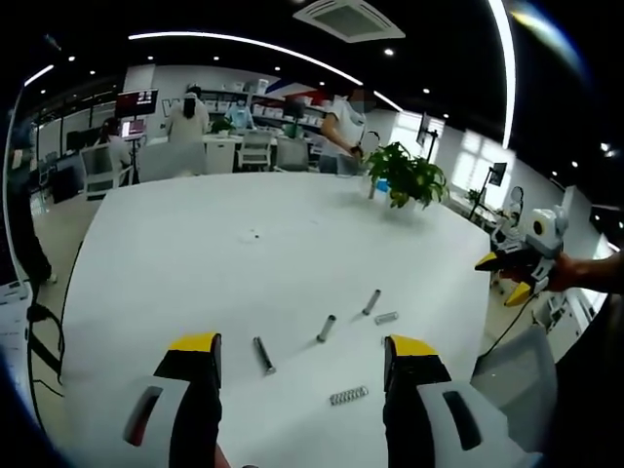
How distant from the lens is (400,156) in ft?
2.418

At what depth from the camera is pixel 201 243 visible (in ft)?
1.439

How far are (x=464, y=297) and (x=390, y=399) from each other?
0.577 meters

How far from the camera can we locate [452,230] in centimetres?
100.0

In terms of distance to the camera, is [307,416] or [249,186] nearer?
[307,416]

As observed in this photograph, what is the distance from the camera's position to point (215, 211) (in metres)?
0.589

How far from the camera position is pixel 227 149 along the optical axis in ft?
8.159

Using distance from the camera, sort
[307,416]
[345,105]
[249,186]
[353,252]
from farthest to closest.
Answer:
[345,105] → [249,186] → [353,252] → [307,416]

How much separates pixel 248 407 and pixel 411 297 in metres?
0.403

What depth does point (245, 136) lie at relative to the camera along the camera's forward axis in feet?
8.434

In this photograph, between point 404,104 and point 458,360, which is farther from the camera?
point 404,104

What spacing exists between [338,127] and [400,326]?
1.544 meters

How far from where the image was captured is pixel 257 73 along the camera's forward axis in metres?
4.212

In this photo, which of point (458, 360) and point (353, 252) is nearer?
point (458, 360)

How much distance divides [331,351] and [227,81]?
20.332 ft

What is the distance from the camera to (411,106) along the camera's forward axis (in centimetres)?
446.4

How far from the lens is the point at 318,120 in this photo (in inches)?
204.89

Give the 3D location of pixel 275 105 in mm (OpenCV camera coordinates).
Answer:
(-888, -3899, 4861)

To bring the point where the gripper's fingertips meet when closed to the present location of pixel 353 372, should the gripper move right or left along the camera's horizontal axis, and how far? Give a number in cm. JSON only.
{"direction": "right", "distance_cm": 6.4}

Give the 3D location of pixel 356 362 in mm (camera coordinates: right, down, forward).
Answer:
(75, 180, 270)

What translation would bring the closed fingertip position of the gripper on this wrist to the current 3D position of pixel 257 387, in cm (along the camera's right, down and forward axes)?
(-6.6, 12.4, 9.5)

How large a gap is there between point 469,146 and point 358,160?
183.98 inches

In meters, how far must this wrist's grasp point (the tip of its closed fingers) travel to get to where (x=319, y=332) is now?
0.211

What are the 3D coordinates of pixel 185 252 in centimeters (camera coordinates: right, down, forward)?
(-26.7, 1.9, 40.0)

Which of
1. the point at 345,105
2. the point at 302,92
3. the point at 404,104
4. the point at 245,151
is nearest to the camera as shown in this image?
the point at 345,105

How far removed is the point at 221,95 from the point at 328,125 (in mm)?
4605

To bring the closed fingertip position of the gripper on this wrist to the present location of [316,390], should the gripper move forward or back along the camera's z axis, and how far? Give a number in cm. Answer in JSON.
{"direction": "forward", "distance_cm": 10.7}
